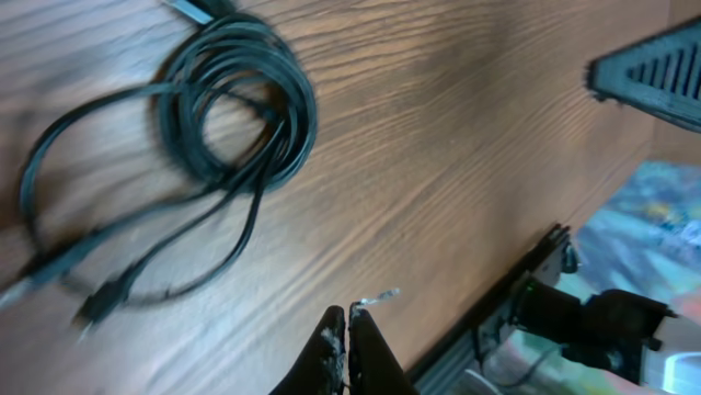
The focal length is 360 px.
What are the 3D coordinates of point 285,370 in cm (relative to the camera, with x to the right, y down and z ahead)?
(-5.5, 14.4, 29.6)

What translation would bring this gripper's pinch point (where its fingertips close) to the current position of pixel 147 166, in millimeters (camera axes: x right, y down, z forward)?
(-116, -52, 107)

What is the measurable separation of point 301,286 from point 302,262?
2.1 cm

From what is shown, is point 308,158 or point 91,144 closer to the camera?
point 91,144

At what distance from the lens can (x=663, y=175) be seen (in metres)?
0.828

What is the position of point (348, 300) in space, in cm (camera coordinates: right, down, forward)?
(-0.2, 9.2, 32.2)

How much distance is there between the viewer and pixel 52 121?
0.173m

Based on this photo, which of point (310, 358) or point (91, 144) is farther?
point (91, 144)

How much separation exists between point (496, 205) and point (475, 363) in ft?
0.681

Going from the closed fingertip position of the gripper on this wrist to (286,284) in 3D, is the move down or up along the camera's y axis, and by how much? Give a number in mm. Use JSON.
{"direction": "down", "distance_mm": 34}

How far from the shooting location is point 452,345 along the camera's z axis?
42.2cm

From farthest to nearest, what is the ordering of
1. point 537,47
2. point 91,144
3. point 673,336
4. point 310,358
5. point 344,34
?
1. point 537,47
2. point 673,336
3. point 344,34
4. point 91,144
5. point 310,358

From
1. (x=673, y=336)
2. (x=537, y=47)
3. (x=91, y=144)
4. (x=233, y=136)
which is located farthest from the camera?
(x=537, y=47)

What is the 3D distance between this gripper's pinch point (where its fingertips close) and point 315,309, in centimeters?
21.8

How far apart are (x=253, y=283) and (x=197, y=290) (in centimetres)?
3.9

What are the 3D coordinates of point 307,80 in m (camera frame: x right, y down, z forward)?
(-0.029, -0.077, 0.233)

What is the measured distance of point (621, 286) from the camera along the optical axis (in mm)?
1002

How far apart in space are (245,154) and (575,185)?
21.41 inches

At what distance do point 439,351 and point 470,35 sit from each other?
0.346m

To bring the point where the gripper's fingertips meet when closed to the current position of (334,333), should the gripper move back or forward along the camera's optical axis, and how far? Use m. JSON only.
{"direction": "back", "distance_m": 0.020}

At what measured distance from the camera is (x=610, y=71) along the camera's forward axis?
7.21 inches

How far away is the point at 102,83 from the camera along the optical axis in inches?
7.13

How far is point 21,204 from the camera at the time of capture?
17.3cm

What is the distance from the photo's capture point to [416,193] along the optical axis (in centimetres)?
34.5

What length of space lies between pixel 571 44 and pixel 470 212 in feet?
0.879

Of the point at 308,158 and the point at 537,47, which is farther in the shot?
the point at 537,47

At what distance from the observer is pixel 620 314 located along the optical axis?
1.190 ft
